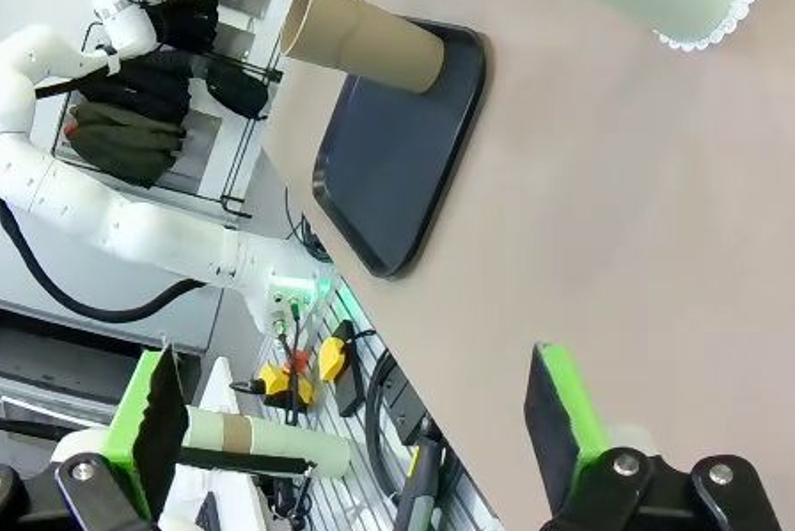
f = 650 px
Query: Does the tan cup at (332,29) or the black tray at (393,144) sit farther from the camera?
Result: black tray
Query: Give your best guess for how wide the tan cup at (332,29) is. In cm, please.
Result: 7.1
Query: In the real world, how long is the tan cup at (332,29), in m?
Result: 0.169
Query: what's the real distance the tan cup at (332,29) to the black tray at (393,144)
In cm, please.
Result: 16.9
